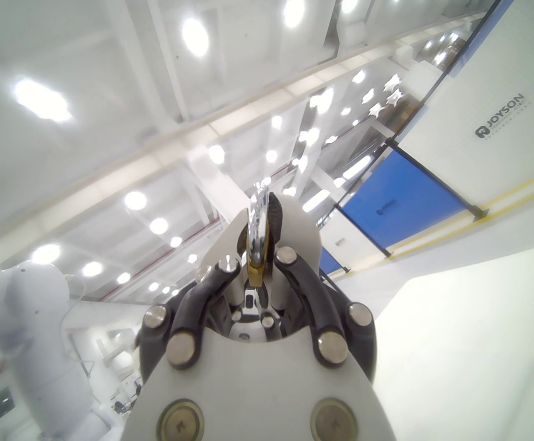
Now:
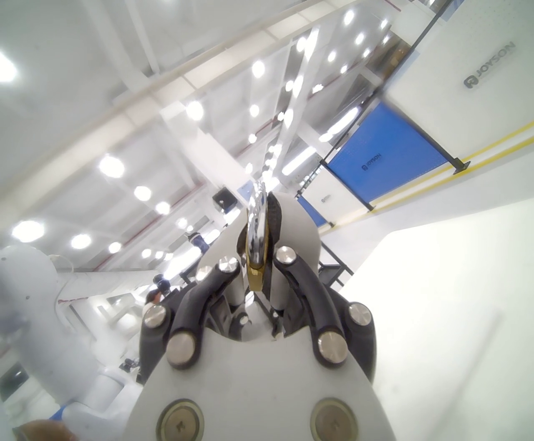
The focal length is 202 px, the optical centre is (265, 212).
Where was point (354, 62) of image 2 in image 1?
[366, 116]
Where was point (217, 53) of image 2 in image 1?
[241, 106]
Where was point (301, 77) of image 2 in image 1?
[315, 128]
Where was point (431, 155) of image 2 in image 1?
[447, 202]
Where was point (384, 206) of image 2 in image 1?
[402, 252]
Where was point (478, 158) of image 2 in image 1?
[497, 206]
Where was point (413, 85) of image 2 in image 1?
[424, 136]
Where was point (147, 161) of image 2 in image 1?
[168, 197]
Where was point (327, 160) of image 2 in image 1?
[341, 204]
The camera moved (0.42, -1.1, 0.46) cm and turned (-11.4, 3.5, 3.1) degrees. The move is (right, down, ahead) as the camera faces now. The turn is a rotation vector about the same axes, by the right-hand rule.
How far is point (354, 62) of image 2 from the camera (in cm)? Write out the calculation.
Same point in image 1: (366, 116)
Lens distortion: too large to triangulate
Depth by eye ~ 650.8 cm
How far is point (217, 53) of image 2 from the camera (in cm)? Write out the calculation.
Same point in image 1: (241, 106)
Lens distortion: too large to triangulate
Depth by eye ~ 401.7 cm
